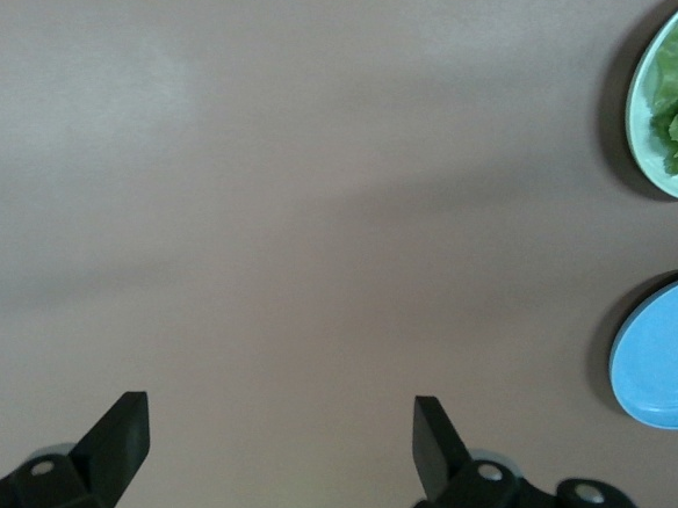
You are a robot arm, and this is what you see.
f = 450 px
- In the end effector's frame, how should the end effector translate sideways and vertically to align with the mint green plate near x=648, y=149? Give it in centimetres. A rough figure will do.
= 32 to the right, then 13 up
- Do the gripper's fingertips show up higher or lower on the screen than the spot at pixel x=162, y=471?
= higher
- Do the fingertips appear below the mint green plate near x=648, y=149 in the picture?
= yes
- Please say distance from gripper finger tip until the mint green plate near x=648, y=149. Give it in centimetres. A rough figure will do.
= 44
